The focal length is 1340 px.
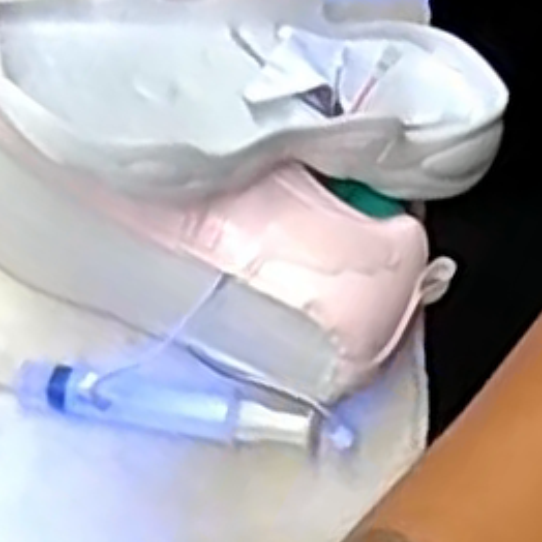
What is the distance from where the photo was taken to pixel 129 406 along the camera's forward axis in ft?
1.606

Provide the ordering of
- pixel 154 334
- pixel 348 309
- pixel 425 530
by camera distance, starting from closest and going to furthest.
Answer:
pixel 425 530, pixel 348 309, pixel 154 334

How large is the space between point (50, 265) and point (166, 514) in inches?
4.00

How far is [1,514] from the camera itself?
487 mm

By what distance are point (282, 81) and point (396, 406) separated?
12.6 centimetres

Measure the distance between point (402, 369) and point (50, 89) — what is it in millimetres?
172

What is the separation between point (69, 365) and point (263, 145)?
11.6 centimetres

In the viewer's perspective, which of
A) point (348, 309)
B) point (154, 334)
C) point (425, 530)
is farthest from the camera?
point (154, 334)

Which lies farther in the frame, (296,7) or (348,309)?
(296,7)

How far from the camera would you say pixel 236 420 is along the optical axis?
1.595ft

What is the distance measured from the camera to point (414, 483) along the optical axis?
33.3cm

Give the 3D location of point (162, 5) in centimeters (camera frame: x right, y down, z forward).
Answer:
(-4.0, -9.9, 49.5)

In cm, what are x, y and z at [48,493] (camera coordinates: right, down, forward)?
(-8.1, 8.1, 48.9)

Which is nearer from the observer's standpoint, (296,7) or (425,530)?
(425,530)

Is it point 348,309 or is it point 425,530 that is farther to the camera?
point 348,309

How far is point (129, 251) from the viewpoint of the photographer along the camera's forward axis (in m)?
0.475

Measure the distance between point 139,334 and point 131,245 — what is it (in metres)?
0.050

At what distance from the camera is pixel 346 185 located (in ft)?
1.634

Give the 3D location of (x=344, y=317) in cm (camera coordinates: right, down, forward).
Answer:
(2.5, 1.6, 46.0)

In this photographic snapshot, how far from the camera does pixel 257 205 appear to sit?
0.467 m

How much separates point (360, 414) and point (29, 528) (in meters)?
0.127

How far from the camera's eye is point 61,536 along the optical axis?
48.3 cm

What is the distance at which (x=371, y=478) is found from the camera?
0.492 metres
